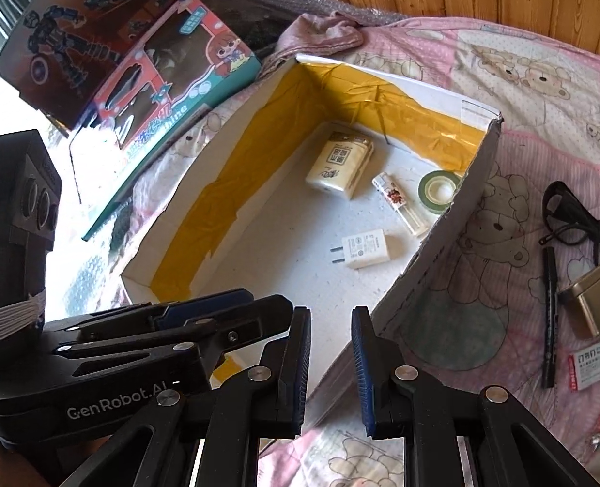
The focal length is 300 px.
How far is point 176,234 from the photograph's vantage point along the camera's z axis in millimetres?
305

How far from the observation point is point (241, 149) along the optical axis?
0.311m

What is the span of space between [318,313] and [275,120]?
0.217 metres

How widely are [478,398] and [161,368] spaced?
0.090 metres

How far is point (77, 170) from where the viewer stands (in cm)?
51.9

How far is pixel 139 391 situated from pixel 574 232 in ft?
1.168

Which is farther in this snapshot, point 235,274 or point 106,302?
point 106,302

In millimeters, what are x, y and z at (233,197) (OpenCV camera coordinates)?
(-78, -53, 338)

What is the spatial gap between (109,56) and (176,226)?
526 millimetres

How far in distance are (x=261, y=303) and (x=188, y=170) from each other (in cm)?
19.6

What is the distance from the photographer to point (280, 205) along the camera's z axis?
36.5cm

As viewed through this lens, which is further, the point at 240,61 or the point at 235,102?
the point at 235,102

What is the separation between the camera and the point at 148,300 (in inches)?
11.08

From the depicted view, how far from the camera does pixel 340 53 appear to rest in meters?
0.425

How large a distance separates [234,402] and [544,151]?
0.369m

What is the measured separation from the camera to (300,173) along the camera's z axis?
36.9 centimetres

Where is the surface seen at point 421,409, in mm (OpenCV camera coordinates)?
(29, 42, 62)

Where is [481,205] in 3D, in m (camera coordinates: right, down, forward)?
(0.184, -0.039, 0.263)

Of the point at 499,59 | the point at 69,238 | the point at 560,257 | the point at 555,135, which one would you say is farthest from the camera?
the point at 69,238

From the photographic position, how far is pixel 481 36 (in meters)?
0.321

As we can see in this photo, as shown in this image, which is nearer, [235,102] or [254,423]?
[254,423]

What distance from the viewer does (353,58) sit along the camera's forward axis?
0.410 metres

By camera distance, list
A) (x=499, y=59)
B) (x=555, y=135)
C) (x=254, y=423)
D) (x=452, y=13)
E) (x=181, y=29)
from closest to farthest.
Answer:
1. (x=254, y=423)
2. (x=555, y=135)
3. (x=499, y=59)
4. (x=452, y=13)
5. (x=181, y=29)
